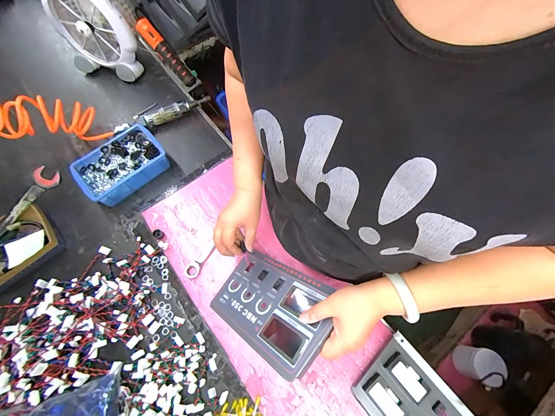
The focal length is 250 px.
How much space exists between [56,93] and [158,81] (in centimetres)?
31.0

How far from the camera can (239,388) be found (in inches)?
18.09

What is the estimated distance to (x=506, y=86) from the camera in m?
0.12

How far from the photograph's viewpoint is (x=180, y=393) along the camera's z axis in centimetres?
44.4

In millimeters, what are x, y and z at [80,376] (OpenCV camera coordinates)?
(-355, 304, 445)

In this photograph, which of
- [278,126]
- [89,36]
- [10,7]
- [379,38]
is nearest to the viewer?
[379,38]

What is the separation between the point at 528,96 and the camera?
0.389 ft

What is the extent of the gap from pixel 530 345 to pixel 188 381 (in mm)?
978

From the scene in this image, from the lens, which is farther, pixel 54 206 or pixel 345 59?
pixel 54 206

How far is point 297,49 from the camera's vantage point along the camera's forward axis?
18.0 centimetres

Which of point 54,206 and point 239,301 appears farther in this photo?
point 54,206

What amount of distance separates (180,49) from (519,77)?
3.091 feet

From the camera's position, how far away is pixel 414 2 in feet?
0.41

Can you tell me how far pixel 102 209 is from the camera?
602 millimetres

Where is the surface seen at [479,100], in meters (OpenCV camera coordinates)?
(0.106, -0.056, 0.129)

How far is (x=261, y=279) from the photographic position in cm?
47.3

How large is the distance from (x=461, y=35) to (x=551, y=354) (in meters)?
1.04

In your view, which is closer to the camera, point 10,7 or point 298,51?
point 298,51

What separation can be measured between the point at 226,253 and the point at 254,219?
3.51 inches

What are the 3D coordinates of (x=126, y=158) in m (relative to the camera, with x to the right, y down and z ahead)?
(-0.375, -0.124, 0.612)

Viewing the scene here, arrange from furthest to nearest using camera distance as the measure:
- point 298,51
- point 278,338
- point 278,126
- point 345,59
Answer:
point 278,338 > point 278,126 > point 298,51 > point 345,59

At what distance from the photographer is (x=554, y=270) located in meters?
0.24

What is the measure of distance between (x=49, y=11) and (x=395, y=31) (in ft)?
3.04
